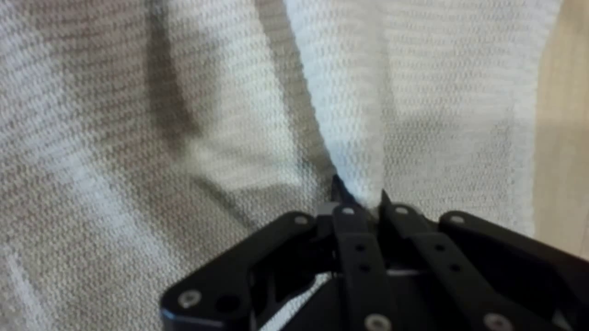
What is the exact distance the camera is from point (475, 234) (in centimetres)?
11.2

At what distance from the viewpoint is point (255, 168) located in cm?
17.0

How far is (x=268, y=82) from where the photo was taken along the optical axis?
0.523ft

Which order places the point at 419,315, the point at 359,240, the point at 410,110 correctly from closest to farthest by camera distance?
the point at 419,315
the point at 359,240
the point at 410,110

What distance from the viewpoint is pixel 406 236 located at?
0.361 ft

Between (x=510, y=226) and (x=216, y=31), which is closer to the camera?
(x=216, y=31)

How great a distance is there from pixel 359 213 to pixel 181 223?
85mm

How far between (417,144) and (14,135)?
189mm

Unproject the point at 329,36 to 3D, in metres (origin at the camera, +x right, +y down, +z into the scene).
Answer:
(0.015, -0.058, 0.150)

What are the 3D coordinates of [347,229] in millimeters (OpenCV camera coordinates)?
(17, 21, 113)

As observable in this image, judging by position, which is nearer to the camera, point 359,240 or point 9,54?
point 359,240

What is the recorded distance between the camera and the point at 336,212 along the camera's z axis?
127mm

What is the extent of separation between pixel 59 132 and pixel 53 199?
0.030 metres

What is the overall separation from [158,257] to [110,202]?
33 millimetres

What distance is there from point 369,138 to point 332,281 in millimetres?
79

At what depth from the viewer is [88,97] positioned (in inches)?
5.75

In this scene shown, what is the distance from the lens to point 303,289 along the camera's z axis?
0.123 meters

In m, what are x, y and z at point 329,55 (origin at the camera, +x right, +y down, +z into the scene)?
(0.015, -0.050, 0.151)

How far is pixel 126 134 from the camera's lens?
0.154m

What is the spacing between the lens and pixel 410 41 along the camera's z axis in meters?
0.183

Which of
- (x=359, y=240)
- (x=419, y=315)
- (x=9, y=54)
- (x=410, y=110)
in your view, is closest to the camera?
(x=419, y=315)

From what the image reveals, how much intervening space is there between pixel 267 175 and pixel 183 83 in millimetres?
60

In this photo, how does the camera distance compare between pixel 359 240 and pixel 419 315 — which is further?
pixel 359 240
